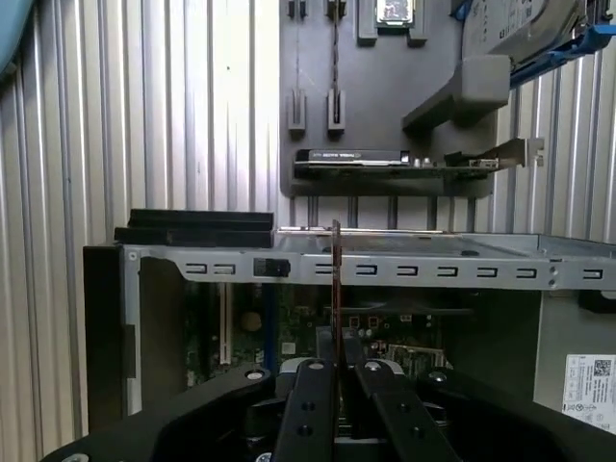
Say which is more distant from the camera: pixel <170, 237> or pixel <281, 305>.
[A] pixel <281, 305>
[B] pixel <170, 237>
[A]
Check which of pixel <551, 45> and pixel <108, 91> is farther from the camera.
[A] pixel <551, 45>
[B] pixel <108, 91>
[B]
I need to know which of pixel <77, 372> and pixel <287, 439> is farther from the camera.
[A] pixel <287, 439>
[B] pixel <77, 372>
[B]
